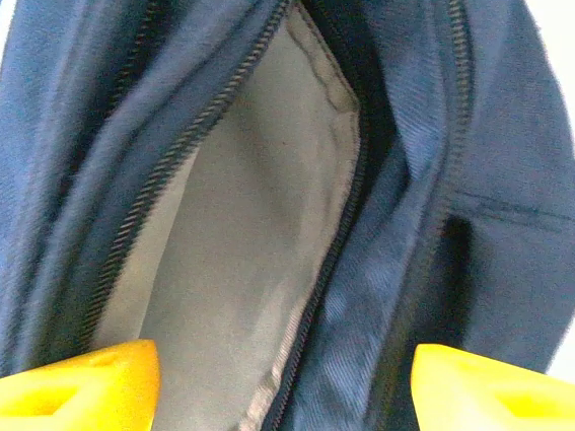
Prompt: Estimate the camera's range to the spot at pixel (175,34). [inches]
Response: 3in

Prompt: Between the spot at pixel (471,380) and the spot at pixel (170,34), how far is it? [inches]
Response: 3in

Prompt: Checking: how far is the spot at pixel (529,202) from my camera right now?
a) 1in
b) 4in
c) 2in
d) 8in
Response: b

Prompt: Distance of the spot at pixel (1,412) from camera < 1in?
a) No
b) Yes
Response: a

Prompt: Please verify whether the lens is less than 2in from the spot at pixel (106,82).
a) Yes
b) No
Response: b

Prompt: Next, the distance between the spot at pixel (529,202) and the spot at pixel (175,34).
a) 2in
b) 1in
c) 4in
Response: c

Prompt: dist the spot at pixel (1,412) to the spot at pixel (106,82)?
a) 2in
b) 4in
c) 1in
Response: a

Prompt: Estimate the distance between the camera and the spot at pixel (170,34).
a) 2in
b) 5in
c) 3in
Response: c

